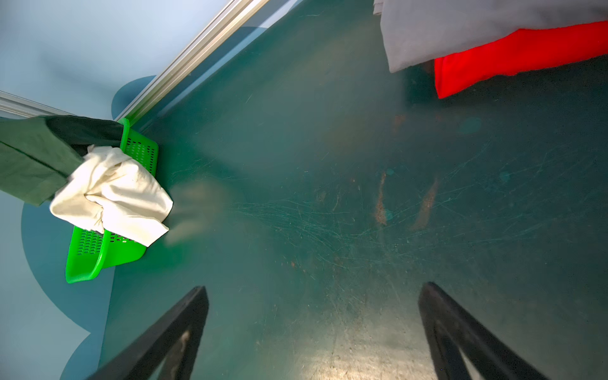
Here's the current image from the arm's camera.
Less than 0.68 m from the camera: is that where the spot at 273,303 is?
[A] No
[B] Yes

B

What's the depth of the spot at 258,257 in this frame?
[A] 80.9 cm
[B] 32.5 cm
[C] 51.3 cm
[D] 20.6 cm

B

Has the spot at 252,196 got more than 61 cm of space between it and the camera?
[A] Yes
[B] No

B

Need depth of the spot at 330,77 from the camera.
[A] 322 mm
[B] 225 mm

A

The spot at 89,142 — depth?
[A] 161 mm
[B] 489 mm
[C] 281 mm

B

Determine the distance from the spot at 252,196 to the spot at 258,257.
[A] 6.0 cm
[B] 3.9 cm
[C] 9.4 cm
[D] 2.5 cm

C

